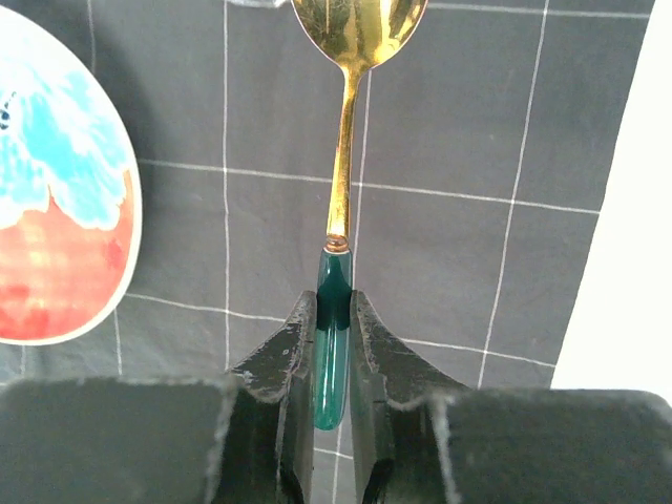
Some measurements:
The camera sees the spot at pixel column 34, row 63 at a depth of 0.241 m.
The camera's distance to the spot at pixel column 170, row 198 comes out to 0.267 m.
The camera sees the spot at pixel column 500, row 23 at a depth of 0.211 m.
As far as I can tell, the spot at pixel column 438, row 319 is 0.256 m from the camera.
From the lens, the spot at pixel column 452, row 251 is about 0.244 m away.
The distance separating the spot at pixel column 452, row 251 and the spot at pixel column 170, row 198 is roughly 0.182 m.
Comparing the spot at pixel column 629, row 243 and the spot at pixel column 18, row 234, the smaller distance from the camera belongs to the spot at pixel column 629, row 243.
